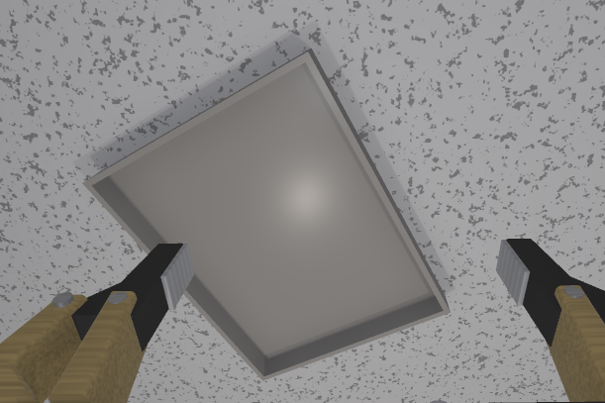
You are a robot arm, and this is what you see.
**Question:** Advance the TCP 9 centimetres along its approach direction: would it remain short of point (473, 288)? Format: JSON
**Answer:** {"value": true}

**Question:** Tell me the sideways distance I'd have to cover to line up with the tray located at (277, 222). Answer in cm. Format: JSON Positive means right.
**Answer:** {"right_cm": -6.2}

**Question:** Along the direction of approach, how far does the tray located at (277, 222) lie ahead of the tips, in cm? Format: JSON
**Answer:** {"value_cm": 20.3}

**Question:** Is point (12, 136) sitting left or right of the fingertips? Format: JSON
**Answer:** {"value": "left"}

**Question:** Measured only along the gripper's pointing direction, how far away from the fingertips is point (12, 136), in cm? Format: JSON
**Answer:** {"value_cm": 20.9}

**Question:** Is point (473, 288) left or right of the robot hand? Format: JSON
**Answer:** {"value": "right"}

